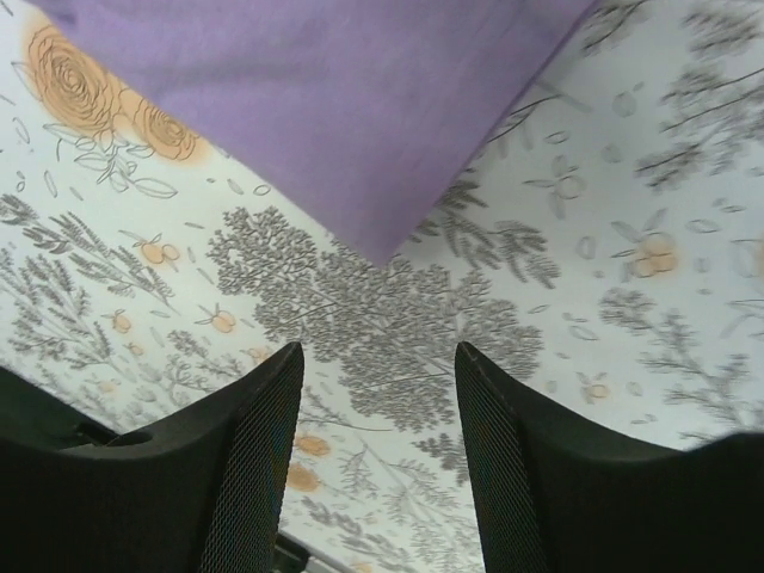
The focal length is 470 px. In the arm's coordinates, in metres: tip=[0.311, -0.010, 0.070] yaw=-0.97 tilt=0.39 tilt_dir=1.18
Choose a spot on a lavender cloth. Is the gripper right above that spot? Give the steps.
Lavender cloth: at (356, 104)
Spot straight below the gripper: (408, 272)
Offset right in the picture ≈ -0.019 m
Offset up in the picture ≈ 0.065 m
Picture right, in the arm's axes = (cos(yaw), sin(yaw)) = (cos(-0.97), sin(-0.97)) = (0.565, -0.825)
Picture up, in the arm's axes = (-sin(yaw), cos(yaw)) = (0.825, 0.565)
Move = offset right * picture right + offset up * picture up = -0.019 * (0.565, -0.825) + 0.065 * (0.825, 0.565) = (0.043, 0.052) m
New position = tip + move = (0.311, -0.010) + (0.043, 0.052) = (0.354, 0.042) m
Length of the move = sqrt(0.043^2 + 0.052^2) = 0.067 m
Lined up (within 0.02 m)? 0.067 >= 0.02, so no
